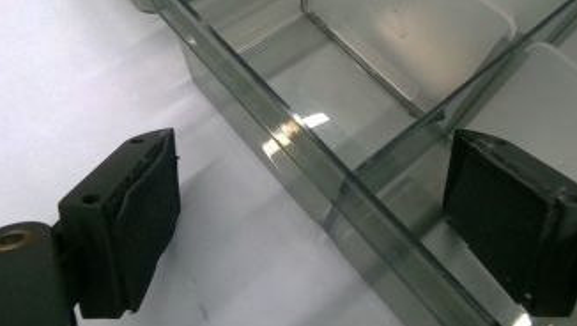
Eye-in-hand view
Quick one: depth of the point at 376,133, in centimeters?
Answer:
Somewhere near 11.5 cm.
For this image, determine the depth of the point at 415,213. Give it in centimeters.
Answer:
Roughly 10.4 cm from the viewpoint.
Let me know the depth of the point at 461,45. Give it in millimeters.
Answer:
89 mm.
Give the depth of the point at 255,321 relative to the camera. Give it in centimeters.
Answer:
I'd say 9.3 cm.
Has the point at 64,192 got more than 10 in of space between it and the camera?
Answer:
No.
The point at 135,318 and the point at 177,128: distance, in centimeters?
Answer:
They're about 5.2 cm apart.
